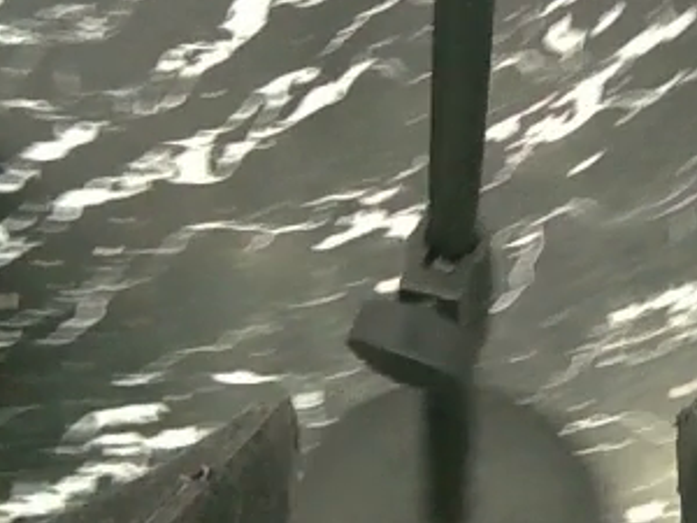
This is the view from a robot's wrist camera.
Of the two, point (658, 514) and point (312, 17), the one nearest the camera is point (658, 514).
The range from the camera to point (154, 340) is 16.0 inches.
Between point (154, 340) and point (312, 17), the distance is 6.5 inches.
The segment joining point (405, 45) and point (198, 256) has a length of 5.2 inches.
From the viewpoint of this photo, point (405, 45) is 16.5 inches away.
